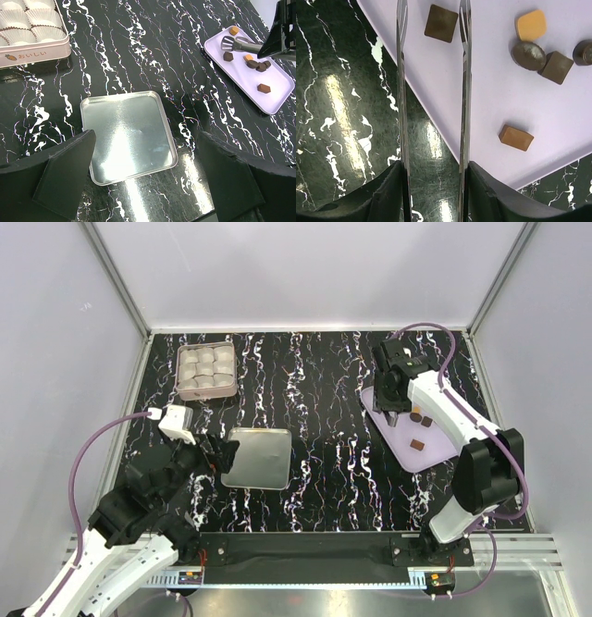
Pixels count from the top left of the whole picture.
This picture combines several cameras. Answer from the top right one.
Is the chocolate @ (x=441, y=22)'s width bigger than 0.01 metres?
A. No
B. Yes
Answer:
B
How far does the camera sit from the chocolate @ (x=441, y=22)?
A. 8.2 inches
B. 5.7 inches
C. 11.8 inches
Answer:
A
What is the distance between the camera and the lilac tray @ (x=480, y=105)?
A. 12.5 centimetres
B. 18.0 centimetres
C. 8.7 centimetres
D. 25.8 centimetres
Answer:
D
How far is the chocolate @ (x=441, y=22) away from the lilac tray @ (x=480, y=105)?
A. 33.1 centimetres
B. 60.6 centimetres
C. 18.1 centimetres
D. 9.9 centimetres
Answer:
D
